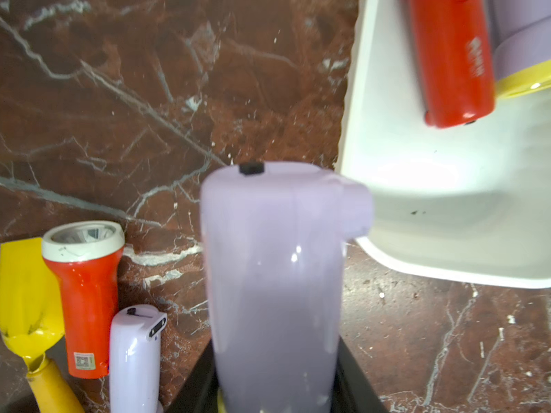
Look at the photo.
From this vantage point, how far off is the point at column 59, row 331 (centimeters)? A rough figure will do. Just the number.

19

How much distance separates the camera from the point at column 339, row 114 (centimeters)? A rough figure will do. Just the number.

18

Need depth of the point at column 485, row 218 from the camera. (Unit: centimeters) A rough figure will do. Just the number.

19

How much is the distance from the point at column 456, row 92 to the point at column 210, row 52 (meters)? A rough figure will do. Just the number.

0.17

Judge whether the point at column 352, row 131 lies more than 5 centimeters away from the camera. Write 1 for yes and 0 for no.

1

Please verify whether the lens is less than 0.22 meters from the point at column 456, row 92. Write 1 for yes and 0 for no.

1

